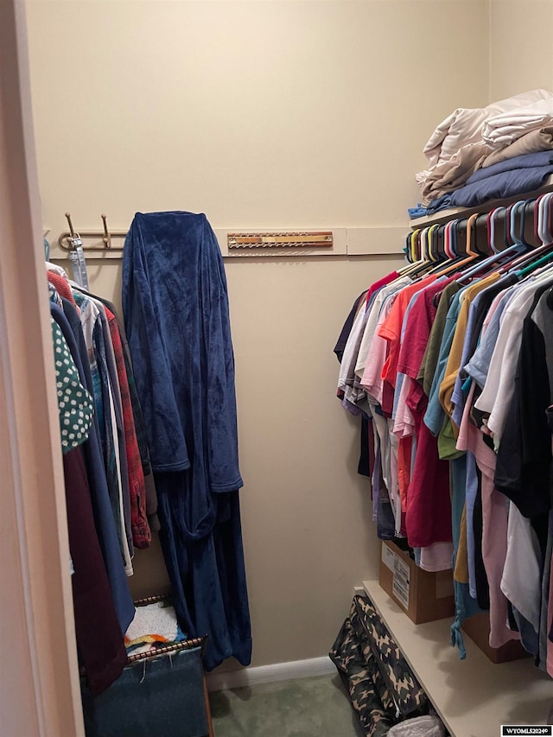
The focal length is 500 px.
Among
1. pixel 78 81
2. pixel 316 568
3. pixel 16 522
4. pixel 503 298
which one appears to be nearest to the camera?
pixel 16 522

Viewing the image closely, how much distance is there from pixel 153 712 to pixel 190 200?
1.64 meters

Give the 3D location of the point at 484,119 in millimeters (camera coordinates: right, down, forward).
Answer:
(621, -744, 1480)

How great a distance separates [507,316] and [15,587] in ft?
3.23

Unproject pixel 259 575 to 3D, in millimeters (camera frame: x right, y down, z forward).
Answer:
(-65, 805, 1921)

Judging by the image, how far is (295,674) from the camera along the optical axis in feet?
6.47

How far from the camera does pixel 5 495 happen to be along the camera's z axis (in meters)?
0.43

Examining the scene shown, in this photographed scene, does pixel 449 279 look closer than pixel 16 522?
No

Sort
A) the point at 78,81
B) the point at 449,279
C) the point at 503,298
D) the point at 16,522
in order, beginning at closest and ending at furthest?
the point at 16,522
the point at 503,298
the point at 449,279
the point at 78,81

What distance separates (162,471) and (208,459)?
0.16 meters

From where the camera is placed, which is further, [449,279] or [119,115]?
[119,115]

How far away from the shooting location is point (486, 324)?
112cm

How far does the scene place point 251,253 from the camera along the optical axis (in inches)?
70.2

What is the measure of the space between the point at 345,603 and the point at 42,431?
1866 mm

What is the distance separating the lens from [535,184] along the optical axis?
1.16m

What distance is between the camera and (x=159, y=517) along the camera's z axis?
1698mm

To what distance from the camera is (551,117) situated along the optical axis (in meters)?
1.21

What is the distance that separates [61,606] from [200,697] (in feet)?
4.25

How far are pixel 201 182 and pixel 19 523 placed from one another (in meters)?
1.52

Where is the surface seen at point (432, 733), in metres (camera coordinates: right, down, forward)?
(0.43, 1.01, 1.37)

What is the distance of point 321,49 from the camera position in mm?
1754

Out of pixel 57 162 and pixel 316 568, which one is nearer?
pixel 57 162

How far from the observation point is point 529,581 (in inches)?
40.9
